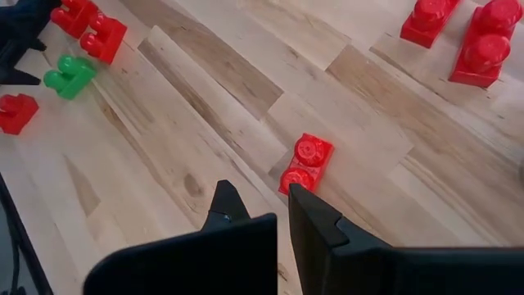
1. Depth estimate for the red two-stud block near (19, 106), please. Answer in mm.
422 millimetres
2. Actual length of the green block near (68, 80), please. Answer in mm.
64 millimetres
